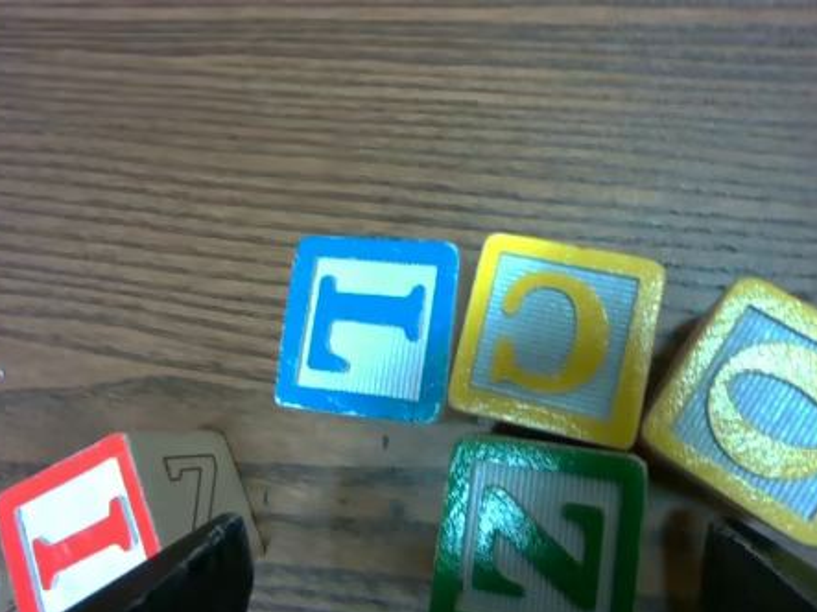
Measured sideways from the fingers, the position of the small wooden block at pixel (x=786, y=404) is 4.5 centimeters right.
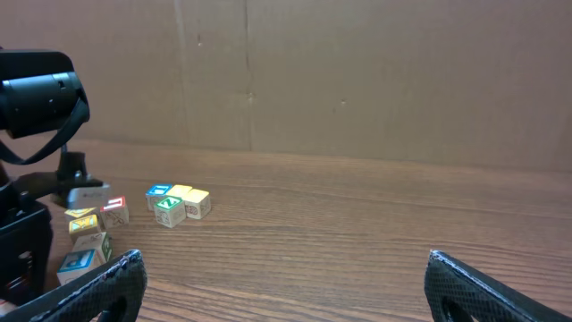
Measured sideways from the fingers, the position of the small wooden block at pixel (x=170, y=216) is 15.8 centimeters left.
